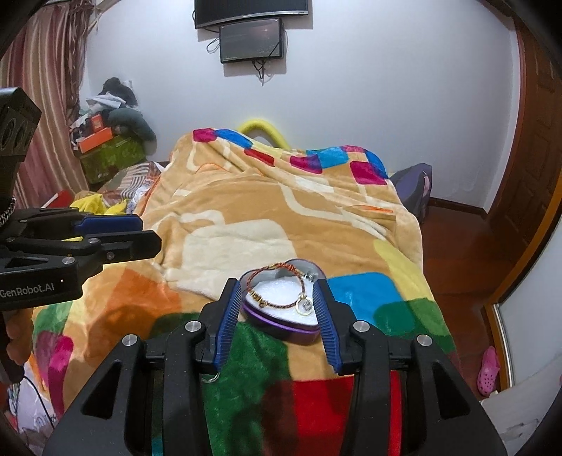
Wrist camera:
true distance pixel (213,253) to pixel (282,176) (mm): 370
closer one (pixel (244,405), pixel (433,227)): pixel (244,405)
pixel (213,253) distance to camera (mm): 315
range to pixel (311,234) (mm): 345
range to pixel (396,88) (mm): 982
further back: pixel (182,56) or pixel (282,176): pixel (182,56)
